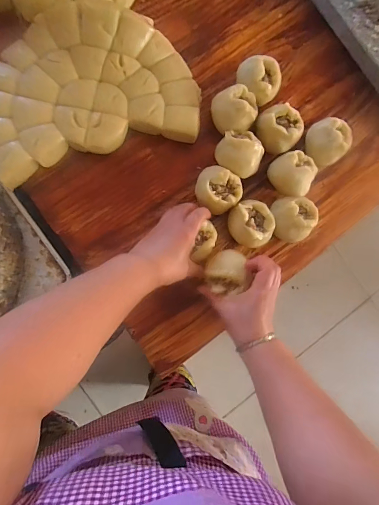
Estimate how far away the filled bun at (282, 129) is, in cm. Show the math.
Opposite edges: (258, 138), (300, 114)
True size ≈ 8.2 cm
Size in pixels = √((300 - 258)² + (138 - 114)²) = 48 px
Focal length ≈ 310 px
Distance = focal length · true size / size in pixels = 310 · 8.2 / 48 = 53.0 cm
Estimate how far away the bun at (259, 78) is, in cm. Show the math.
Opposite edges: (241, 62), (274, 98)
True size ≈ 8.2 cm
Size in pixels = √((274 - 241)² + (98 - 62)²) = 49 px
Distance = focal length · true size / size in pixels = 310 · 8.2 / 49 = 51.9 cm
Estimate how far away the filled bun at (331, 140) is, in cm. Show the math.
Opposite edges: (308, 156), (347, 124)
True size ≈ 8.8 cm
Size in pixels = √((347 - 308)² + (156 - 124)²) = 50 px
Distance = focal length · true size / size in pixels = 310 · 8.8 / 50 = 54.6 cm
